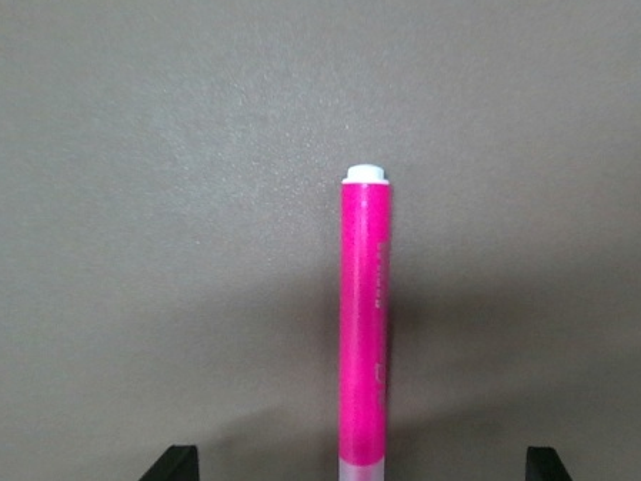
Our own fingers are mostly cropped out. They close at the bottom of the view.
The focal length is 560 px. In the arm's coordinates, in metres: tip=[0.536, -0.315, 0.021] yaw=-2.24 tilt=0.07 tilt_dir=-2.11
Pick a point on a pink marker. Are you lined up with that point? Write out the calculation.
Pink marker: at (367, 193)
Spot straight below the gripper: (363, 439)
Offset right in the image ≈ 0.004 m
Offset up in the image ≈ 0.079 m
Image right, in the arm's axes = (cos(yaw), sin(yaw)) = (cos(-2.24), sin(-2.24)) = (-0.620, -0.784)
Image up, in the arm's axes = (-sin(yaw), cos(yaw)) = (0.784, -0.620)
Move = offset right × image right + offset up × image up = 0.004 × (-0.620, -0.784) + 0.079 × (0.784, -0.620) = (0.059, -0.052) m
New position = tip + move = (0.536, -0.315) + (0.059, -0.052) = (0.595, -0.367) m
Distance to move = √(0.059² + (-0.052)²) = 0.079 m
Lined up (within 0.02 m)? 0.079 ≥ 0.02, so no
